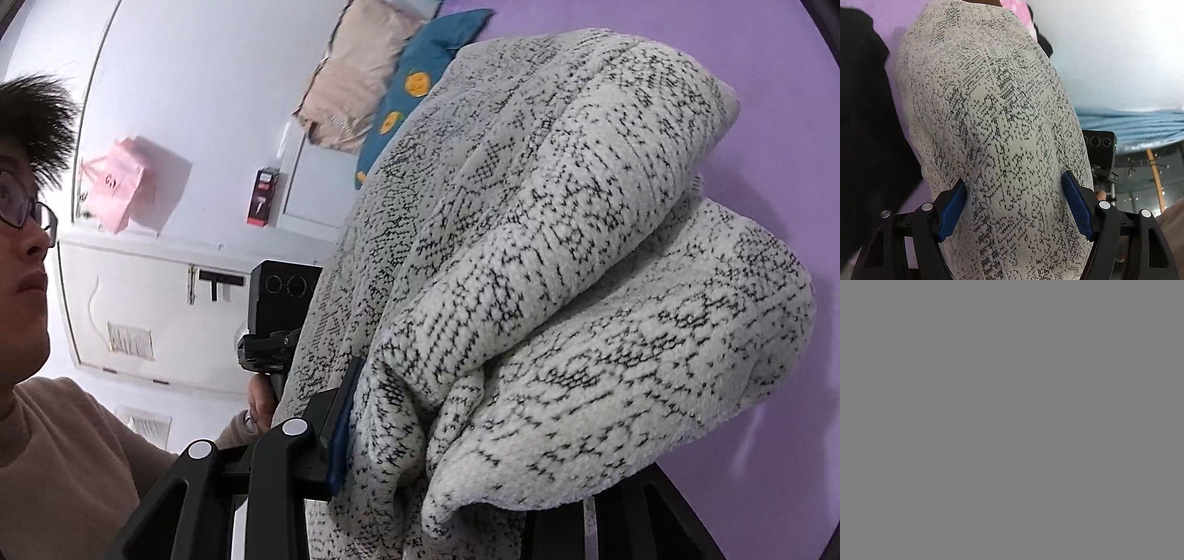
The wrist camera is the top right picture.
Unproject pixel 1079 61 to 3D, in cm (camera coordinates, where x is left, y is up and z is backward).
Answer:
(-61.6, 72.3, -121.7)

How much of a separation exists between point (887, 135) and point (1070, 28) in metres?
1.345

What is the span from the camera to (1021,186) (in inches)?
3.60

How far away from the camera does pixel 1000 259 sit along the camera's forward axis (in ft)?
0.270

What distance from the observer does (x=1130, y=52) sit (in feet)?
3.132

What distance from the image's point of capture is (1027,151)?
3.77 inches

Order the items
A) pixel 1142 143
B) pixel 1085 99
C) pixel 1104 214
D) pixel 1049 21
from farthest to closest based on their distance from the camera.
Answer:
pixel 1085 99, pixel 1142 143, pixel 1049 21, pixel 1104 214

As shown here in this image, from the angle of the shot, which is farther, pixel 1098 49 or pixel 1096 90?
pixel 1096 90

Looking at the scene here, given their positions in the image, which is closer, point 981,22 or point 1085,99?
point 981,22

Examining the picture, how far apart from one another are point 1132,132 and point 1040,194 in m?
1.972

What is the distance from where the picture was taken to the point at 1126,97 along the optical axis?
141.6 centimetres

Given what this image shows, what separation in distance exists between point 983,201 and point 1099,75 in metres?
1.634

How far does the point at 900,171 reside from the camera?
0.881 feet

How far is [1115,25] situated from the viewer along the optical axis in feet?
2.623

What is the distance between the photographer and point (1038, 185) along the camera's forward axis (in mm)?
94

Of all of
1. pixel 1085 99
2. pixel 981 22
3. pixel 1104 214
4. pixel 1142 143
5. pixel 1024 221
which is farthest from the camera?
pixel 1085 99

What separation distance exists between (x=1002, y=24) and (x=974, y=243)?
0.202 metres

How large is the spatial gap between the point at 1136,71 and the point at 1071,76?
736mm

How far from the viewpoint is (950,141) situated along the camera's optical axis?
0.100 meters

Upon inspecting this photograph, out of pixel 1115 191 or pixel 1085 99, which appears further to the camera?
pixel 1085 99

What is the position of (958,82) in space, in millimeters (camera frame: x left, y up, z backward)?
(36, 38, -96)

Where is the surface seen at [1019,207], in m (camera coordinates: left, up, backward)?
(-0.004, -0.041, -0.089)

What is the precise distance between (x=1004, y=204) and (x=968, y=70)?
9.1 centimetres
